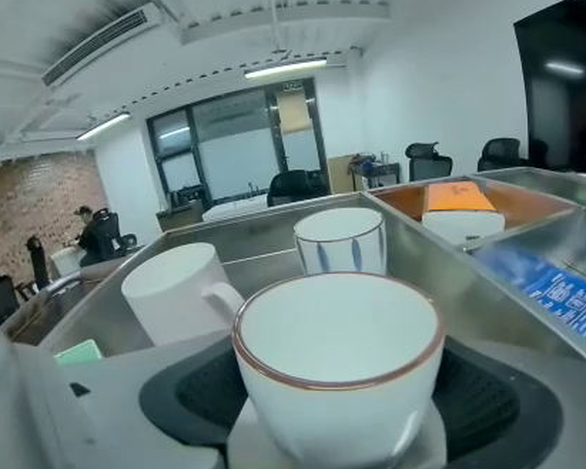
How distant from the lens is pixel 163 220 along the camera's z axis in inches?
153.11

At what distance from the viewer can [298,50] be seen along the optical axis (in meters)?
2.879

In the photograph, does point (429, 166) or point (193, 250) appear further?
point (429, 166)

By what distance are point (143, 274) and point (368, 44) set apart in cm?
381.6

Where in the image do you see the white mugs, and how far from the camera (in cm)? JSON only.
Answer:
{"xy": [171, 291], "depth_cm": 14.0}

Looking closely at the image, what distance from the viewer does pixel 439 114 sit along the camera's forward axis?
5.029 feet

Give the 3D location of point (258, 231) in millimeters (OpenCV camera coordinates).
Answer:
(-53, -4, 341)

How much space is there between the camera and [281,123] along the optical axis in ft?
12.675

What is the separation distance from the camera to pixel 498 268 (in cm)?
12.8

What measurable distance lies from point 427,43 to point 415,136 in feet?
3.244

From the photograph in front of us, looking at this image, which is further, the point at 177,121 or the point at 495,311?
the point at 177,121

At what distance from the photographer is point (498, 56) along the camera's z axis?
745mm

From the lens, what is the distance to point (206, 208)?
453.9 centimetres

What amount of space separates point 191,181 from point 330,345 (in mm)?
4970

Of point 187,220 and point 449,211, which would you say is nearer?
point 449,211

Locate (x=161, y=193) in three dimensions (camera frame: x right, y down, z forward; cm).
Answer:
(-279.0, -84.4, 436.3)

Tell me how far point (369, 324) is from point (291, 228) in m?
0.281

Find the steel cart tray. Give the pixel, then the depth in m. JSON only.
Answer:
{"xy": [243, 241], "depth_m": 0.344}

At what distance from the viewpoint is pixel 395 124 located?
2370 mm
